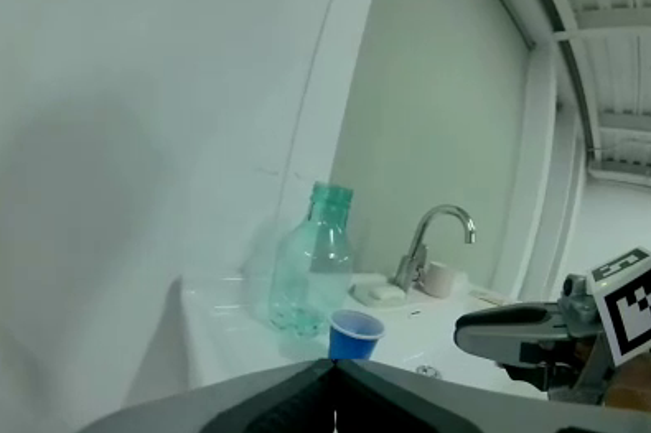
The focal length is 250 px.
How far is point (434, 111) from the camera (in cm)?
88.1
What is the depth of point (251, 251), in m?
0.452
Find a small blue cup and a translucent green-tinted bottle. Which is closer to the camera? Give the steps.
Small blue cup: pixel (343, 344), depth ≈ 28.4 cm
Translucent green-tinted bottle: pixel (315, 256), depth ≈ 36.9 cm
Compare the depths: 28.4 < 36.9
Closer to the camera: small blue cup
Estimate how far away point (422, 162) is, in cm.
90.2
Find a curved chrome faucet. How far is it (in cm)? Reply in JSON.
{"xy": [414, 262], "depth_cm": 62.8}
